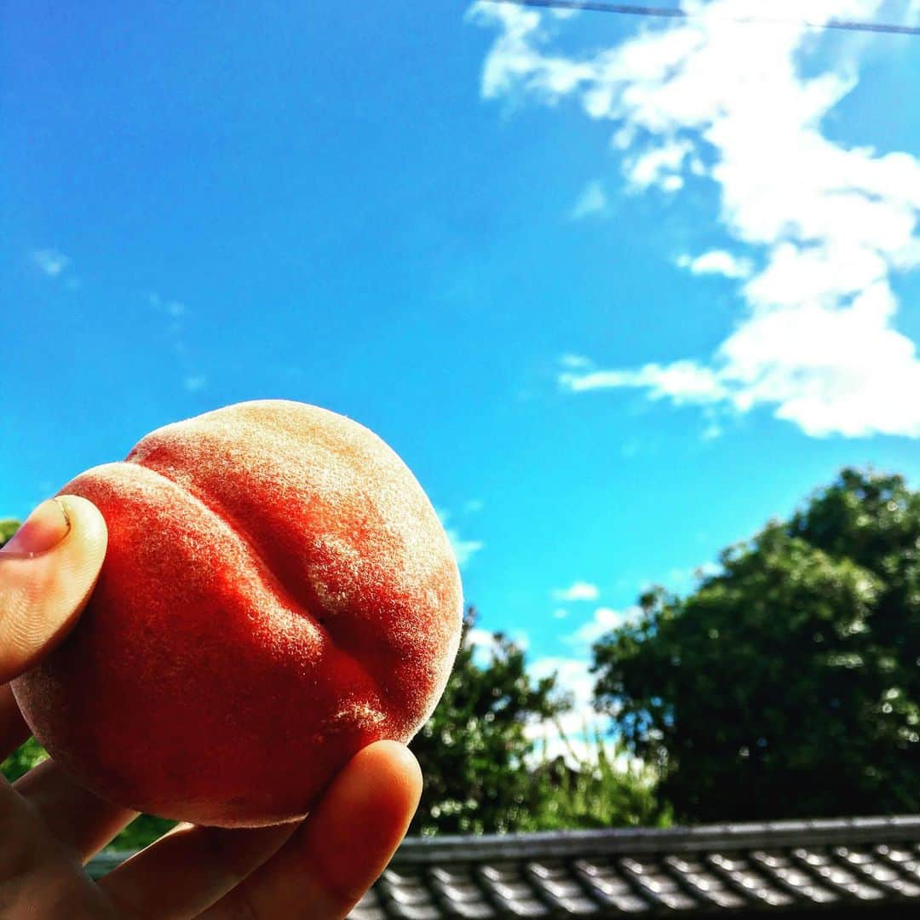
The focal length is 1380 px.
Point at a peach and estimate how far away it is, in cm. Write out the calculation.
Location: (249, 618)
Opposite edges: (98, 794), (388, 448)
Span in the image = sqrt((388 - 98)**2 + (794 - 448)**2) = 451 px
Physical span ~ 7.5 cm
Depth = focal length * physical span / span in the image = 1380 * 7.5 / 451 = 22.9 cm
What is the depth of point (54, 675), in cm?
23.1
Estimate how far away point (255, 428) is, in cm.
24.5
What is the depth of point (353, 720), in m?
0.23
